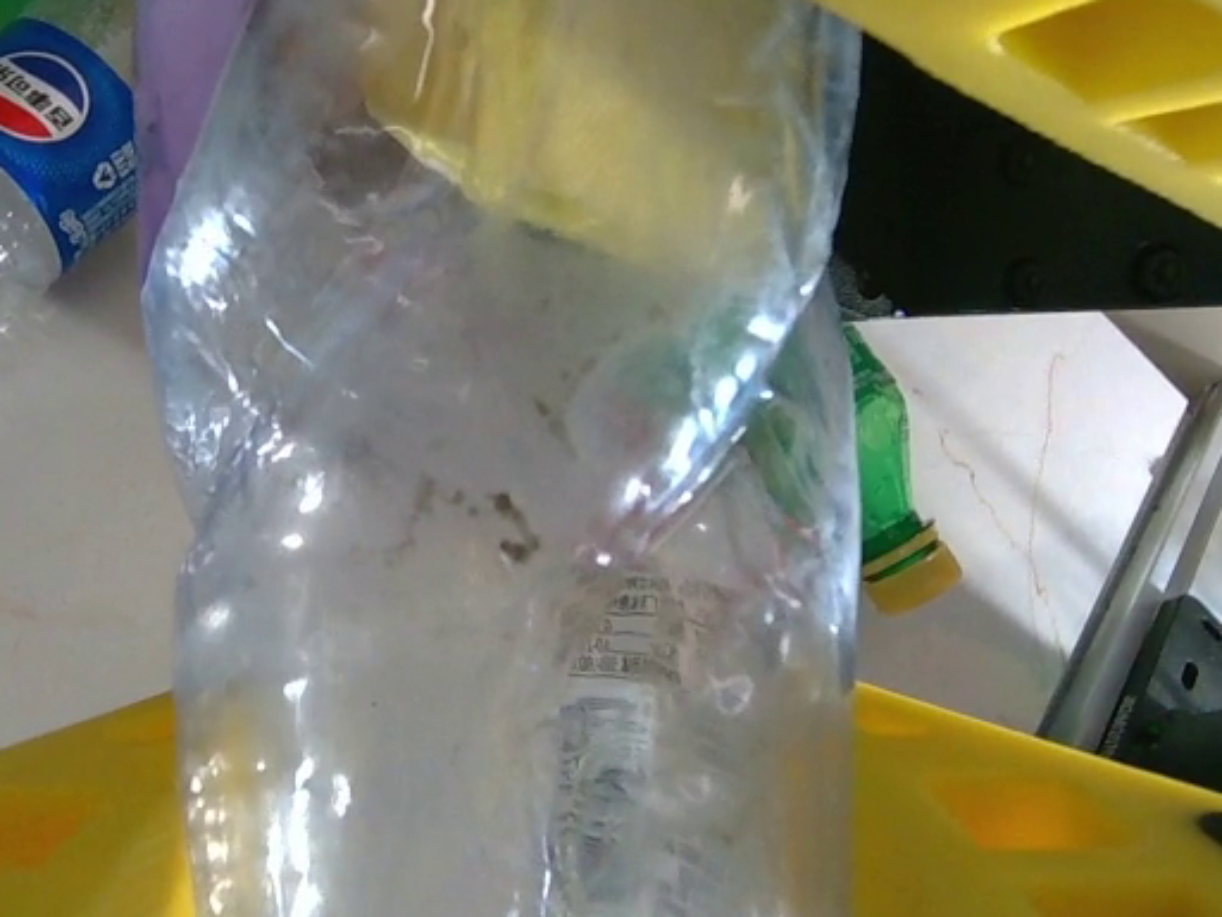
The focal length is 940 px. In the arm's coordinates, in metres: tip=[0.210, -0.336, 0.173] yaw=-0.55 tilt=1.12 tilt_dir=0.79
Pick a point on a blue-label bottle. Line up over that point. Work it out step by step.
Blue-label bottle: pixel (1, 165)
Spot straight below the gripper: (516, 725)
Error right in the picture ≈ -0.087 m
Error up in the picture ≈ 0.142 m
Picture right, in the arm's axes = (cos(yaw), sin(yaw)) = (cos(-0.55), sin(-0.55)) = (0.853, -0.523)
Picture up, in the arm's axes = (-sin(yaw), cos(yaw)) = (0.523, 0.853)
Move = error right * picture right + error up * picture up = -0.087 * (0.853, -0.523) + 0.142 * (0.523, 0.853) = (0.000, 0.167) m
New position = tip + move = (0.210, -0.336) + (0.000, 0.167) = (0.210, -0.169) m
Distance to move = sqrt(0.000^2 + 0.167^2) = 0.167 m
Lined up before the move (within 0.02 m)? 0.167 >= 0.02, so no
